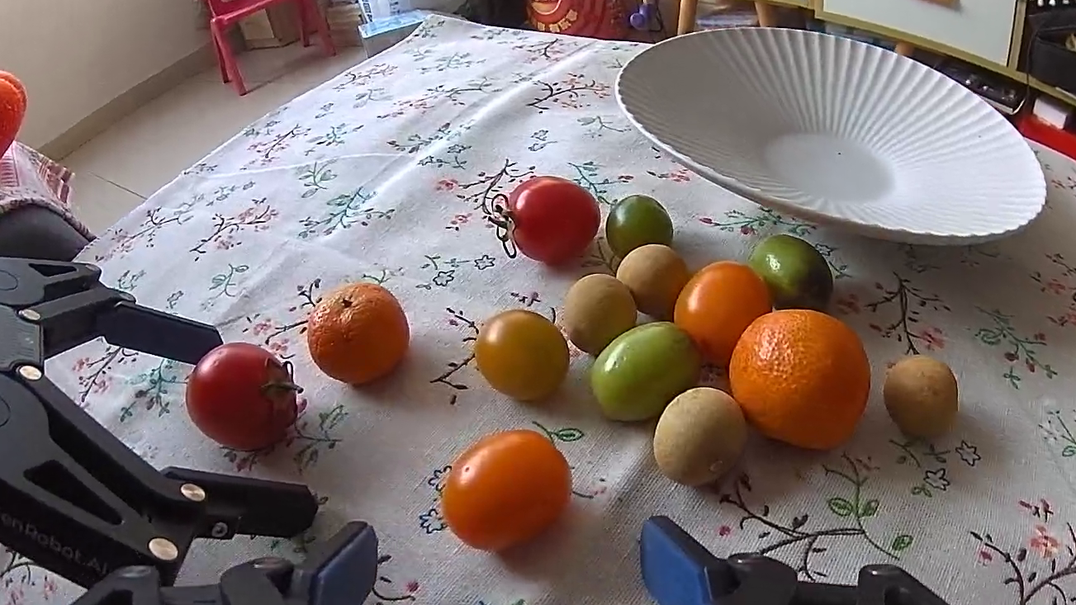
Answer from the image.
Left/right direction to push the orange oval tomato at (504, 489) to the red tomato at (243, 394): left.
If the robot picked up the empty white ribbed plate at (947, 101), it would carry it to the mandarin at (358, 333) by moving it to the left in the frame.
In terms of distance from the viewer, the empty white ribbed plate at (947, 101) is, compared with the orange oval tomato at (504, 489), farther.
the on-screen vertical direction for getting the red tomato at (243, 394) to the orange oval tomato at (504, 489) is down
